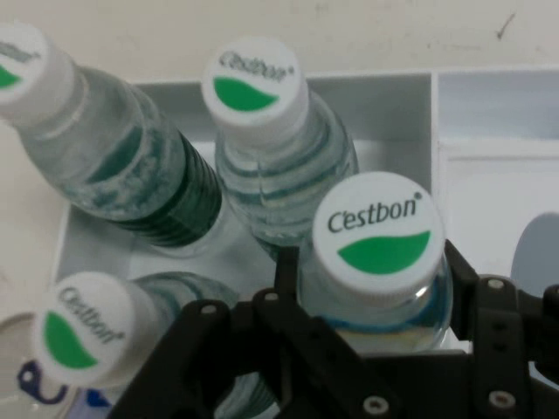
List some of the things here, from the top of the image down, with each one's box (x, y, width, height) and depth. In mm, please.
- white plastic tray: [52, 69, 507, 226], 251 mm
- clear round container: [0, 313, 77, 106], 202 mm

